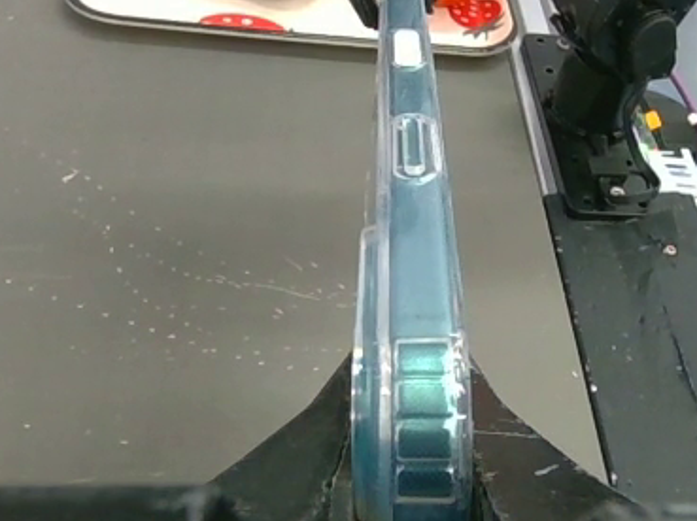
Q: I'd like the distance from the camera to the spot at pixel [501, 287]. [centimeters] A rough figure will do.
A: about 46 centimeters
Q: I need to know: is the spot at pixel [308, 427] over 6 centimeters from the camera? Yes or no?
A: yes
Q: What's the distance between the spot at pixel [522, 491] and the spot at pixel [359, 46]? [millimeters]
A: about 543 millimeters
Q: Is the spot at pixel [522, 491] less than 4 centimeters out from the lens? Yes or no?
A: no
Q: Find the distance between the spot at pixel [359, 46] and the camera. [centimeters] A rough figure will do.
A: about 58 centimeters
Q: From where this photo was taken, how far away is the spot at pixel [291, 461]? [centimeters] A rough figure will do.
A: about 9 centimeters
